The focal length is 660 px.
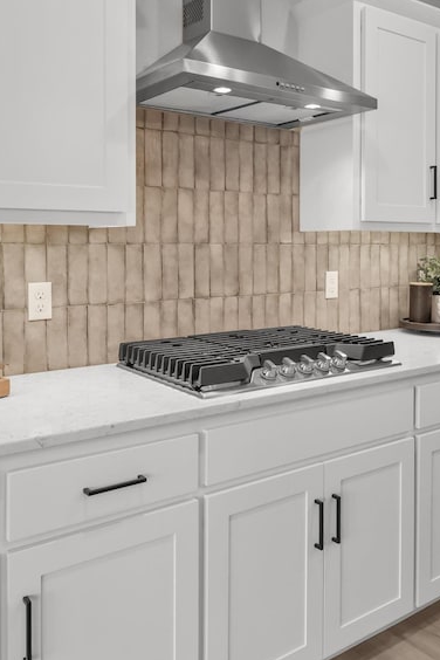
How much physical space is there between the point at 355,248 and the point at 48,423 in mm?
1844

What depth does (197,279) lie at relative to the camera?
2507 millimetres

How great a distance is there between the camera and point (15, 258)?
6.89ft

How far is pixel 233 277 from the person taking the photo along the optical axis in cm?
261

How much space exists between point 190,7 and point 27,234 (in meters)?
1.04

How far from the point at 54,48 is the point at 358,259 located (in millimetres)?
1713

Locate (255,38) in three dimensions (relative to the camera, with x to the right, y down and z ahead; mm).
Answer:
(131, -1085, 2369)

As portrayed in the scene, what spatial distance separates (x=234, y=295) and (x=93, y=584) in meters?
1.29

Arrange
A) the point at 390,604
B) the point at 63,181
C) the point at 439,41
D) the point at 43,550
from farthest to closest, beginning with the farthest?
the point at 439,41 → the point at 390,604 → the point at 63,181 → the point at 43,550

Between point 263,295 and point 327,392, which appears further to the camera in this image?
point 263,295

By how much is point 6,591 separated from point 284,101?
1.60 meters

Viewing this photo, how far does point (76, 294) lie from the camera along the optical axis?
7.33 ft

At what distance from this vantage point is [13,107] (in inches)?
68.2

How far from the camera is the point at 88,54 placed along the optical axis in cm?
184

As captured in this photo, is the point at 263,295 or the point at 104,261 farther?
the point at 263,295

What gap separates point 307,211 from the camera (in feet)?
8.97

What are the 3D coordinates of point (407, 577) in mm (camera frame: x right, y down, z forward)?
(644, 840, 2304)

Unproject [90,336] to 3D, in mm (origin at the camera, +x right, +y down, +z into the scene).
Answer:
(-433, 17, 2276)

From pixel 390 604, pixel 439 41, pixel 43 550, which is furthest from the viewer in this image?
pixel 439 41

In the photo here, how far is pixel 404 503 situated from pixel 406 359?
49cm

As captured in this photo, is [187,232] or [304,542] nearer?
[304,542]

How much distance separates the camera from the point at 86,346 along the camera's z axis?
2.27 meters

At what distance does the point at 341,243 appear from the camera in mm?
2951
